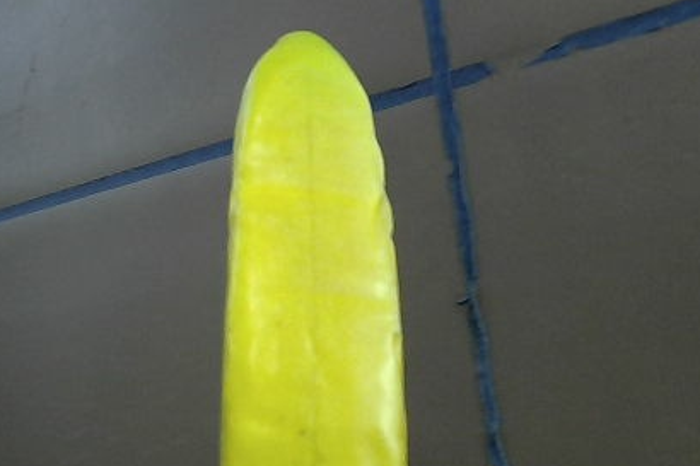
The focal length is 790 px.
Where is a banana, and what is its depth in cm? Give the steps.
Location: (315, 448)
Opposite edges: (226, 316), (398, 316)
Apparent size = 398 − 226 = 172 px
Real size ≈ 2.8 cm
Depth = focal length × real size ÷ apparent size = 790 × 2.8 ÷ 172 = 12.9 cm
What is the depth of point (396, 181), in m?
0.41
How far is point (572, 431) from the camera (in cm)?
33.6
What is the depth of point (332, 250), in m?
0.13
